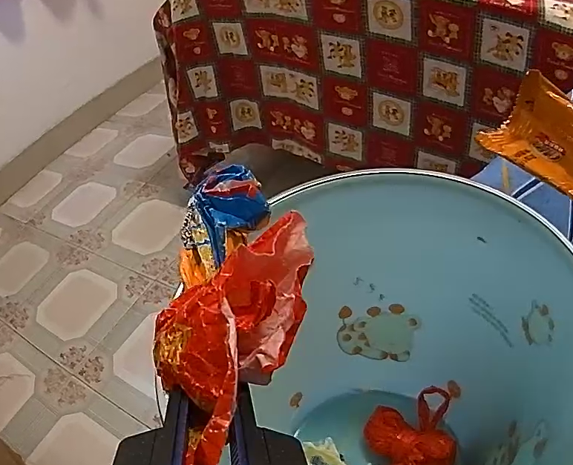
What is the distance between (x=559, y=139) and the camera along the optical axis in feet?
0.522

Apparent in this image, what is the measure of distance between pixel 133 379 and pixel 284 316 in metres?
0.861

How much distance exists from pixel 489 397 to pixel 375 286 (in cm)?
12.1

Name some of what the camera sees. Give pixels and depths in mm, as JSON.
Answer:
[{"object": "red knotted bag", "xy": [416, 444], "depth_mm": 328}, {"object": "light blue bin", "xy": [557, 259], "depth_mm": 219}]

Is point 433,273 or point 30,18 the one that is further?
point 30,18

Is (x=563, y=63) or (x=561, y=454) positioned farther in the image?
(x=563, y=63)

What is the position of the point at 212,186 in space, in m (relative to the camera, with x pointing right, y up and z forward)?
(-0.030, 0.019, 0.190)

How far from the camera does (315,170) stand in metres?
1.265

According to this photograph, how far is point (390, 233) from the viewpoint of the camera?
299 millimetres

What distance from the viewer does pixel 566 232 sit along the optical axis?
287 mm

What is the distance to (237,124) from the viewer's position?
106.3cm

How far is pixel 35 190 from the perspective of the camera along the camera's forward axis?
144.3 centimetres

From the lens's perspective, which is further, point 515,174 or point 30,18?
point 30,18

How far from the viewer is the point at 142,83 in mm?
1871

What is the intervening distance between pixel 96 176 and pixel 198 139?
0.527 metres

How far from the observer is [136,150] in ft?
4.988

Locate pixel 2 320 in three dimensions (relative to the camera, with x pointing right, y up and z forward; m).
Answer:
(-0.731, -0.218, 1.008)

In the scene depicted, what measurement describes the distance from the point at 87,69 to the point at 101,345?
1.199m
